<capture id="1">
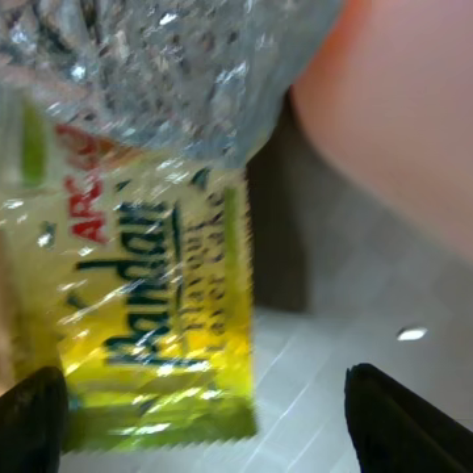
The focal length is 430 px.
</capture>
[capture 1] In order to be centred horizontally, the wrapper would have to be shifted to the right.
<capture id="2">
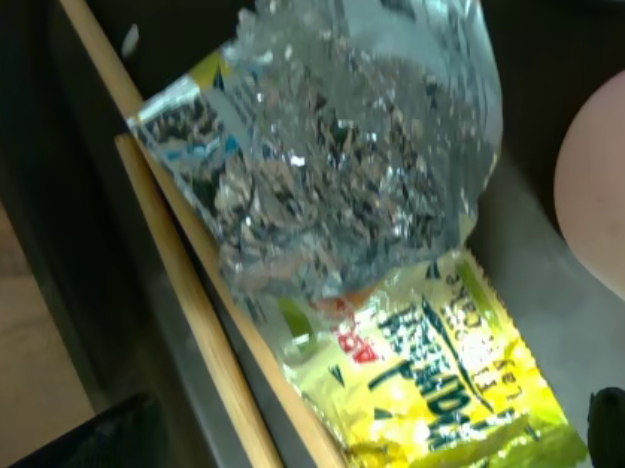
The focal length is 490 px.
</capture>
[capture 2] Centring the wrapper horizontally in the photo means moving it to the left.
